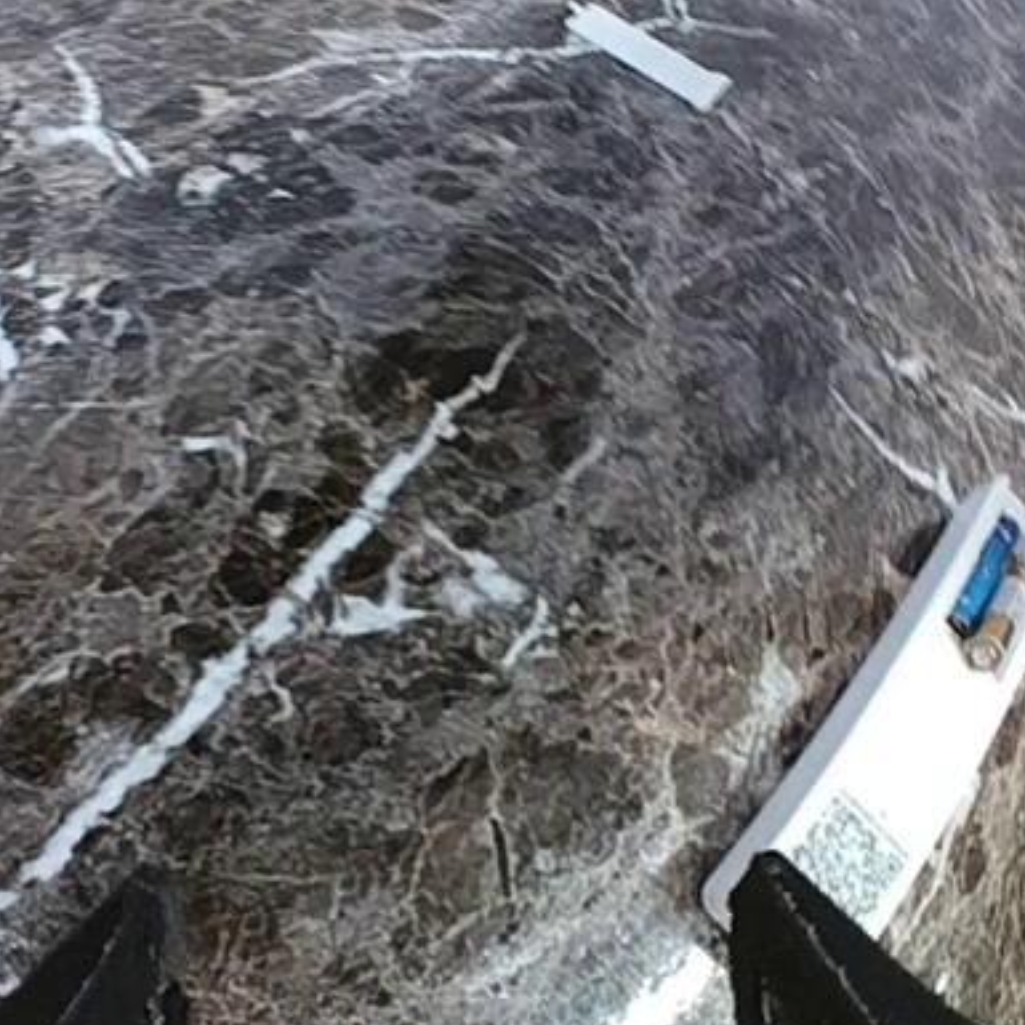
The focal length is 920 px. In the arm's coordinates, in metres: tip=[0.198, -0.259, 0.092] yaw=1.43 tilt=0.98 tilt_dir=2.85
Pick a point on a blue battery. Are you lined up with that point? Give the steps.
Blue battery: at (991, 563)
Spot straight below the gripper: (368, 915)
Offset right in the image ~ 0.160 m
Offset up in the image ~ 0.075 m
Image right, in the arm's axes = (cos(yaw), sin(yaw)) = (cos(1.43), sin(1.43)) = (0.140, 0.990)
Image up, in the arm's axes = (-sin(yaw), cos(yaw)) = (-0.990, 0.140)
Move = offset right * image right + offset up * image up = 0.160 * (0.140, 0.990) + 0.075 * (-0.990, 0.140) = (-0.052, 0.169) m
New position = tip + move = (0.198, -0.259) + (-0.052, 0.169) = (0.146, -0.090) m
Length of the move = sqrt((-0.052)**2 + 0.169**2) = 0.177 m
Lined up (within 0.02 m)? 0.177 >= 0.02, so no
